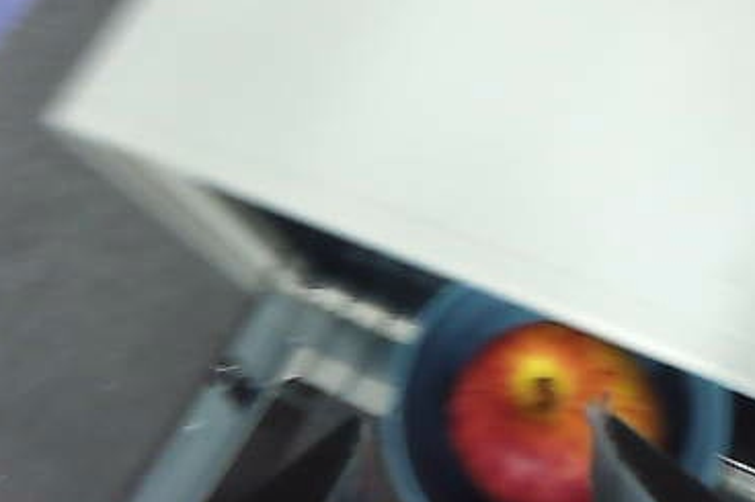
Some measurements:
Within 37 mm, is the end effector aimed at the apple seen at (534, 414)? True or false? false
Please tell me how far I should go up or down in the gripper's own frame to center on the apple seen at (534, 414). 86 mm down
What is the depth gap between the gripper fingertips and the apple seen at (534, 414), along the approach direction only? about 151 mm
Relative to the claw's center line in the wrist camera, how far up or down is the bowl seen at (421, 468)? 109 mm down
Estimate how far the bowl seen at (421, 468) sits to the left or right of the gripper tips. 22 mm to the left
